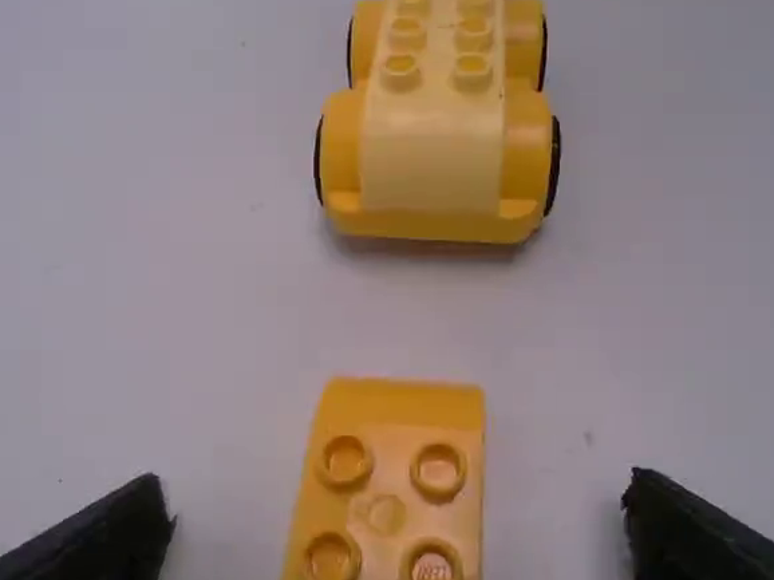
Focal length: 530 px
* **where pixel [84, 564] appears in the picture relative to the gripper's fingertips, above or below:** Below
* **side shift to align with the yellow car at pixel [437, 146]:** Right 9 millimeters
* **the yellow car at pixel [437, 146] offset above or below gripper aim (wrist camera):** Up 54 millimeters
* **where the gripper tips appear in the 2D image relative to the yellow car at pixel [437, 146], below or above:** Below
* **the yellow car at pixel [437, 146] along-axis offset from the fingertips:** 51 millimeters
